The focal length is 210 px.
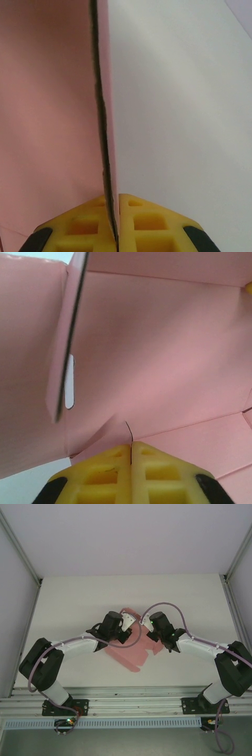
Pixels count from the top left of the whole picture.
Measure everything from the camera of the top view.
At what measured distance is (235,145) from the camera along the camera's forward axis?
303 mm

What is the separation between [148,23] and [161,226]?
26.4cm

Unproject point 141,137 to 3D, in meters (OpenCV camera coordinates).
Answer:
(0.016, 0.012, 0.222)

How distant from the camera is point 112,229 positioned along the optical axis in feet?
0.203

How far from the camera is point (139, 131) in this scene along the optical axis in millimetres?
222

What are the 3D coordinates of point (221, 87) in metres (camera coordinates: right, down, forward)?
(0.146, -0.059, 0.321)

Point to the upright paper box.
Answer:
[34,105]

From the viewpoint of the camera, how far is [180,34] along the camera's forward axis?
30.0 centimetres

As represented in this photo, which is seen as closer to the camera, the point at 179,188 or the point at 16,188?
the point at 16,188

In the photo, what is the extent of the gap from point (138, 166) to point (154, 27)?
0.186 meters

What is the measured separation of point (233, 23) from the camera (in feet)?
1.263

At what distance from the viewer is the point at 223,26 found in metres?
0.368

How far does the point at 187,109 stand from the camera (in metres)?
0.270

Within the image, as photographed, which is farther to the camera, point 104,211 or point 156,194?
point 156,194

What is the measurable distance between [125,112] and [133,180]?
0.070 m

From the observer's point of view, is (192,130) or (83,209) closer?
(83,209)

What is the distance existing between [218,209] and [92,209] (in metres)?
0.232

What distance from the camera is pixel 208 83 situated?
1.006ft
